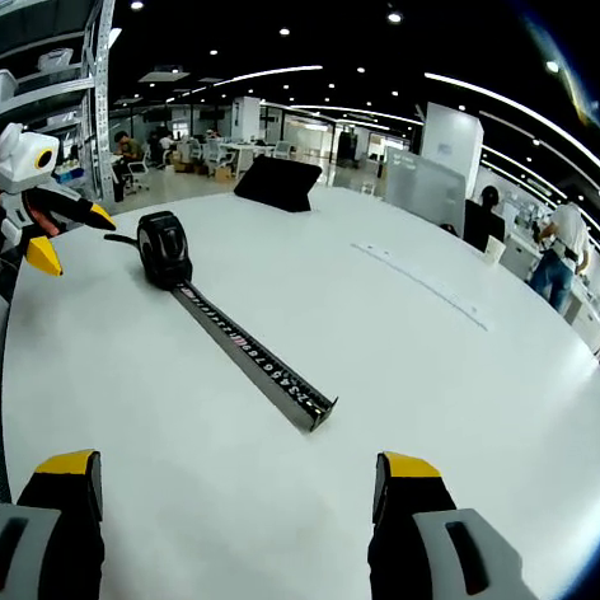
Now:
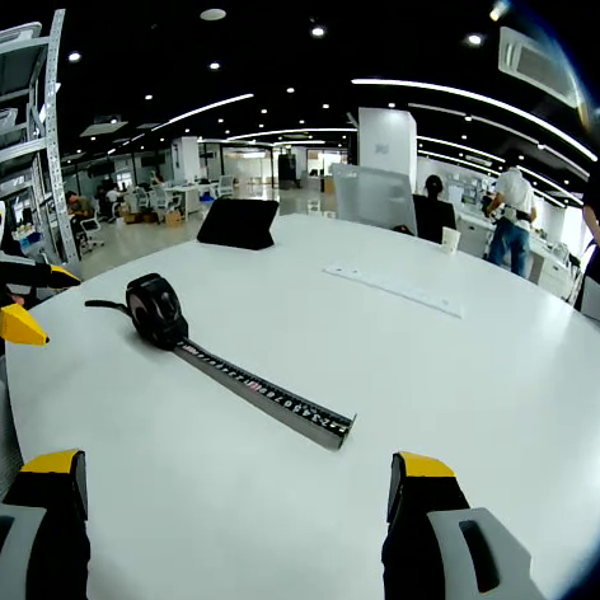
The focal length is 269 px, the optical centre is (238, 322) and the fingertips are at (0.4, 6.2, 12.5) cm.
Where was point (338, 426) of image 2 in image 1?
[315, 406]
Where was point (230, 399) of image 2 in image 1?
[214, 351]
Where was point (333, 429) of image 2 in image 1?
[309, 407]
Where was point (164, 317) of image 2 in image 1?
[167, 255]
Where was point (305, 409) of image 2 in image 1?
[285, 378]
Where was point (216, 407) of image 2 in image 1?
[200, 357]
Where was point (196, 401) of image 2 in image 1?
[182, 347]
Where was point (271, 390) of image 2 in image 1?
[255, 349]
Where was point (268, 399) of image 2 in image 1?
[250, 358]
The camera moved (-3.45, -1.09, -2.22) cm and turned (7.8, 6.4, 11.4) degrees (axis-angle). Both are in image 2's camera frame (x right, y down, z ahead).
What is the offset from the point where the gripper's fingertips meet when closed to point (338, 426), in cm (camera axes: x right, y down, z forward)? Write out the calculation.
Same point in image 1: (315, 406)
Lens distortion: too large to triangulate
Depth by eye ~ 20.4 cm
Right of the camera ~ 8.4 cm
Down from the camera ~ 8.7 cm
From the fingertips = (right, down, depth) - fingertips = (8.4, 8.7, 20.4) - (0.4, 6.2, 12.5) = (8.0, 2.5, 7.9) cm
Between the fingers? no
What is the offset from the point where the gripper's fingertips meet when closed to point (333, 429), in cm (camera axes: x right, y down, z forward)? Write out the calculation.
Same point in image 1: (309, 407)
Lens distortion: too large to triangulate
Depth by eye ~ 20.2 cm
Right of the camera ~ 8.0 cm
Down from the camera ~ 8.9 cm
From the fingertips = (right, down, depth) - fingertips = (8.0, 8.9, 20.2) - (0.4, 6.2, 12.5) = (7.6, 2.7, 7.7) cm
Between the fingers? no
